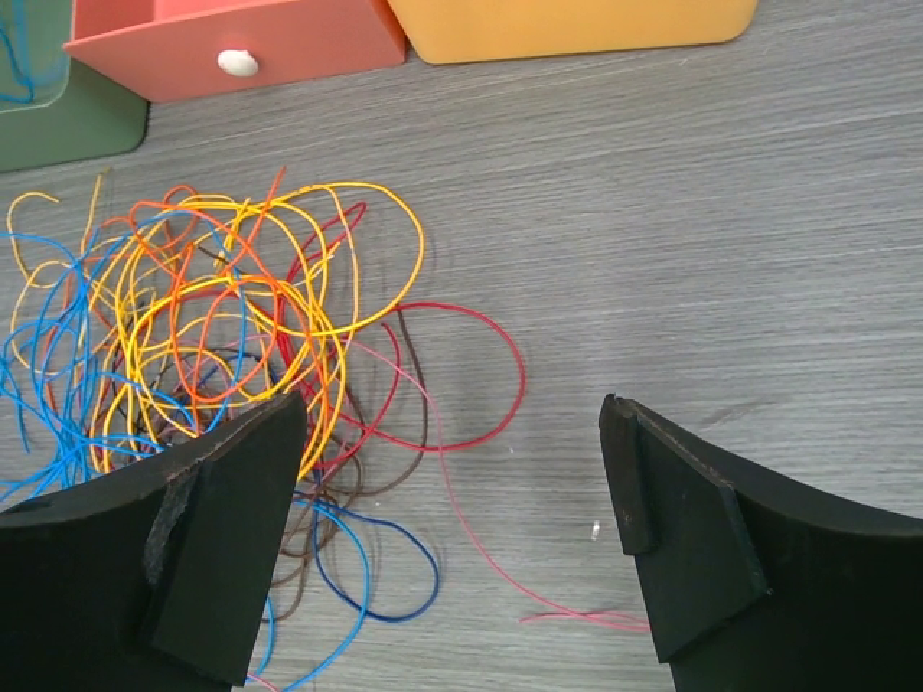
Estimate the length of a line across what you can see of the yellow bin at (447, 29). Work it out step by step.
Actual span ~ 17.0 cm
Edge pixels: (405, 31), (742, 31)
Span in the image = 742 - 405 = 337 px
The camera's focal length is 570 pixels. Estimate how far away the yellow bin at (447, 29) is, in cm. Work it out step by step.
Depth = focal length * actual span / span in the image = 570 * 17.0 / 337 = 28.8 cm
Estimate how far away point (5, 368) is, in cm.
36.8
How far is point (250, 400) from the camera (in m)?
0.313
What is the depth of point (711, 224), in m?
0.273
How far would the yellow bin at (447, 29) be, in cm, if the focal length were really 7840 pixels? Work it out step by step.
Depth = focal length * actual span / span in the image = 7840 * 17.0 / 337 = 395.5 cm
